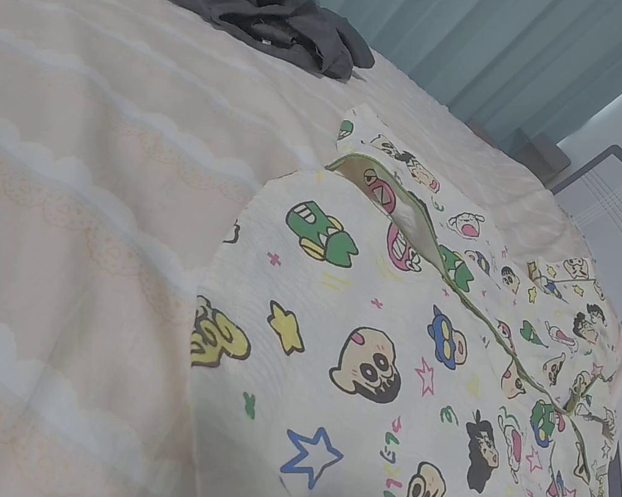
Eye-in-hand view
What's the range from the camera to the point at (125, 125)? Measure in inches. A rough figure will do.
7 in
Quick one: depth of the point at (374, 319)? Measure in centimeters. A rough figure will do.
17 cm
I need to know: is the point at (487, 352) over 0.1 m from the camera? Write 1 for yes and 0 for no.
1
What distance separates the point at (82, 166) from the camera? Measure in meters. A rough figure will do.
0.13 m
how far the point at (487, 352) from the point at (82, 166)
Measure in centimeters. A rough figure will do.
31 cm
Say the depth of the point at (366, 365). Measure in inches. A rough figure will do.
6 in
